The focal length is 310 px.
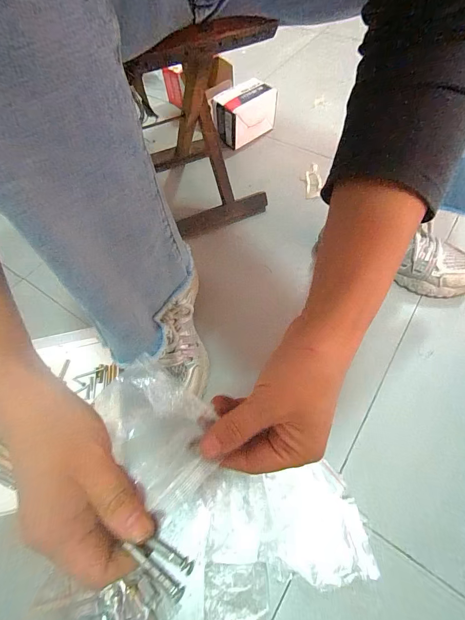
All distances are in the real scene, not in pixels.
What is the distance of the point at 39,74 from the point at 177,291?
212 millimetres

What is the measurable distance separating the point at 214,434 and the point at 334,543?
0.263 m

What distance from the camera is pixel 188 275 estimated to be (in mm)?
330

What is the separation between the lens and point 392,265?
0.182 metres

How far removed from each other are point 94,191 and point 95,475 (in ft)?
0.532

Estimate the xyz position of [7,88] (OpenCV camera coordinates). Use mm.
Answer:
(-91, -90, 124)

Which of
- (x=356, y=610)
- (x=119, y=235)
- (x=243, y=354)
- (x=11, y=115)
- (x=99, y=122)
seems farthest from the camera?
(x=243, y=354)

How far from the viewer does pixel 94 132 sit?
0.163 m

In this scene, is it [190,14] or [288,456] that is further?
[190,14]

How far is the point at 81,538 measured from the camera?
0.153 metres

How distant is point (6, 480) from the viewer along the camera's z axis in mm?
388

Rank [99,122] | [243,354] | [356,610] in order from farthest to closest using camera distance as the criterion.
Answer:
[243,354], [356,610], [99,122]

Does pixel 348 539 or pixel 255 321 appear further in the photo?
pixel 255 321

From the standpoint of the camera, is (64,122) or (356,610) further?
(356,610)

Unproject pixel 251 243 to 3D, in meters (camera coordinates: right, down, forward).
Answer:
(0.036, -0.127, 0.584)

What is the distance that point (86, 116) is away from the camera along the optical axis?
154 mm

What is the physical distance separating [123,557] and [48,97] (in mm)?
226

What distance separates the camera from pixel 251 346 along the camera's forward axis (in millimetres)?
498

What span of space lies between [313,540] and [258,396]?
0.268m

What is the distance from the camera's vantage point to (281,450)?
181 mm

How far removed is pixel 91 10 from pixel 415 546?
519mm

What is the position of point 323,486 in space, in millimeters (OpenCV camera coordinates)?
(104, 202, 351)

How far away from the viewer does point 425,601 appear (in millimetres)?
318
